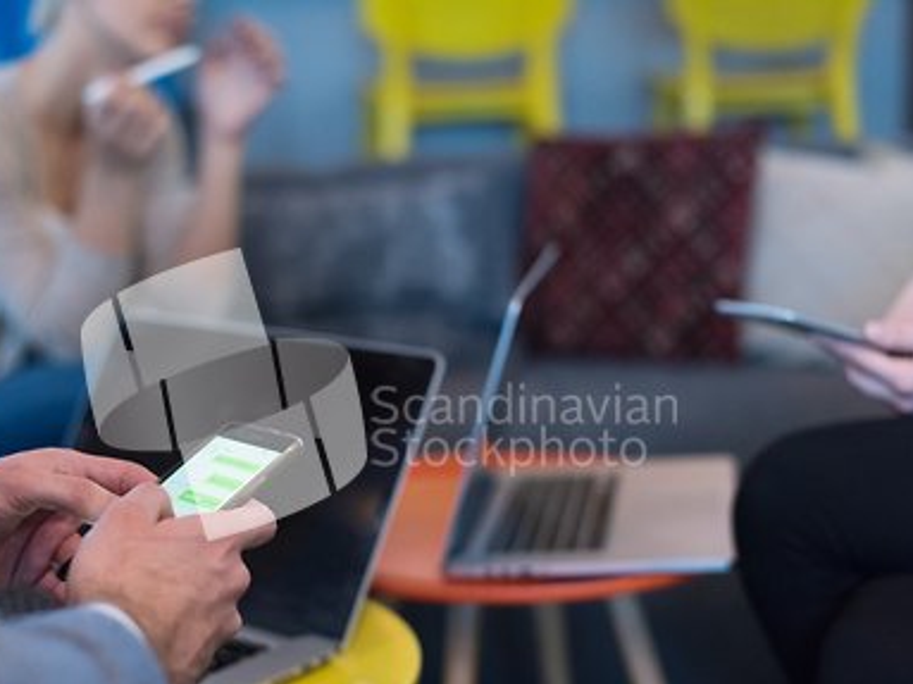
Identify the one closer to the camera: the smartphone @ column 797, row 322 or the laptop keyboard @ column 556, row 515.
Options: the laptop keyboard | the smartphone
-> the smartphone
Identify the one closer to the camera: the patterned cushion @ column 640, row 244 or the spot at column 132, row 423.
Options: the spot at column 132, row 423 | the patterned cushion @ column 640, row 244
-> the spot at column 132, row 423
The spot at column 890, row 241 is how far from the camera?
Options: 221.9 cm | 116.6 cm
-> 221.9 cm
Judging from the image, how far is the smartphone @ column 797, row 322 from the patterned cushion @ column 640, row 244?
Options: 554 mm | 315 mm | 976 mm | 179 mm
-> 976 mm
